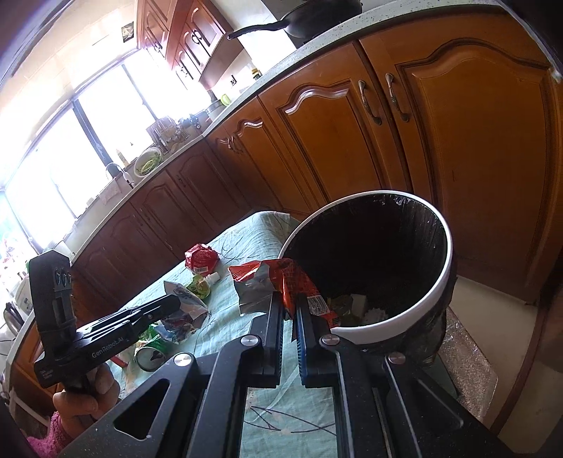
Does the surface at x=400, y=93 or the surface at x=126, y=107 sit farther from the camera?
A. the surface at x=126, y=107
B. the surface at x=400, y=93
A
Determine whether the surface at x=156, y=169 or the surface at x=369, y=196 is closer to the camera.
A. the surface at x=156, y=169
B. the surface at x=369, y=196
B
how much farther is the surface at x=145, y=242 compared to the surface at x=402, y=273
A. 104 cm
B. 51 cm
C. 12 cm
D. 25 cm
A
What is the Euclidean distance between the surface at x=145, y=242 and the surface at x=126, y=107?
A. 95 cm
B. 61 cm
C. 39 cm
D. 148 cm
D
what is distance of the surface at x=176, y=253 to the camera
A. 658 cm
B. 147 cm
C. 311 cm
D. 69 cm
B
